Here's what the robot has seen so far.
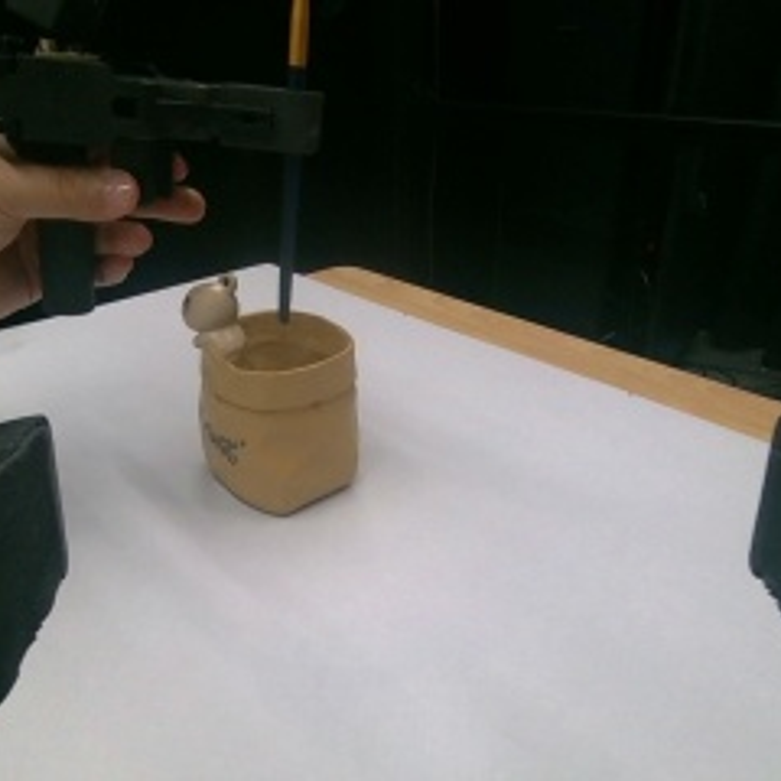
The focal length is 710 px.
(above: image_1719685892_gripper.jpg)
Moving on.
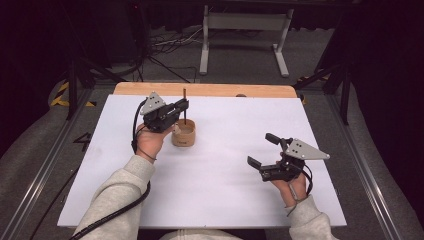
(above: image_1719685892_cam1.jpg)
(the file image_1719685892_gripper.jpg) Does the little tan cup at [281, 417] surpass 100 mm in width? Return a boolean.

False

